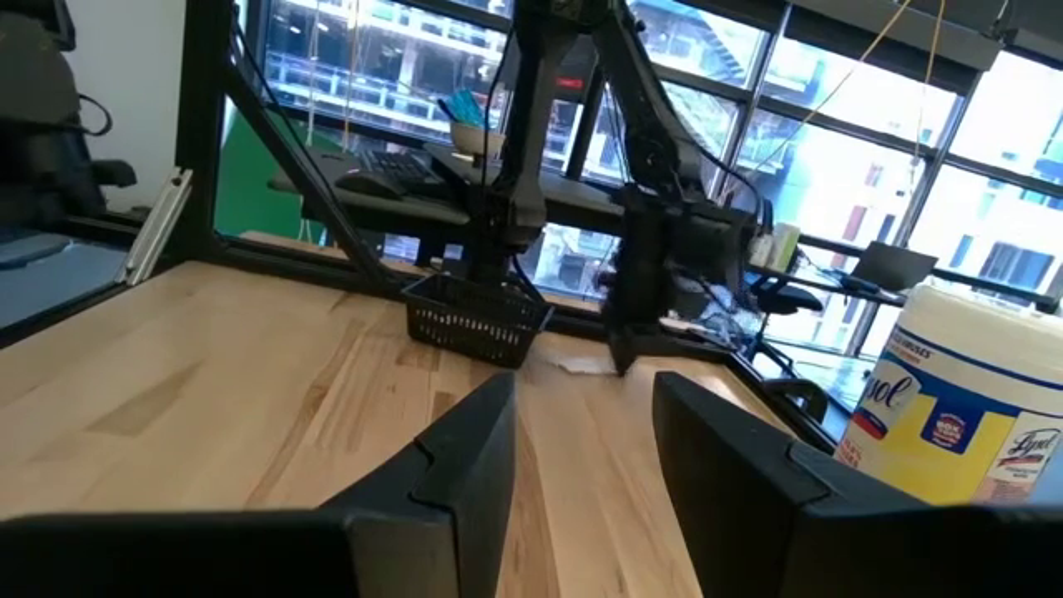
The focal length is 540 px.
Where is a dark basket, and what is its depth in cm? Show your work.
Pixel: (470, 318)
Edge pixels: (405, 297), (533, 337)
Size in the image = √((533 − 405)² + (337 − 297)²) = 134 px
True size ≈ 14.4 cm
Depth = focal length × true size / size in the image = 540 × 14.4 / 134 = 58.0 cm
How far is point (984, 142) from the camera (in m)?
3.769
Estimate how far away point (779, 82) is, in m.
3.573
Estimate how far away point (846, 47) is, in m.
3.536
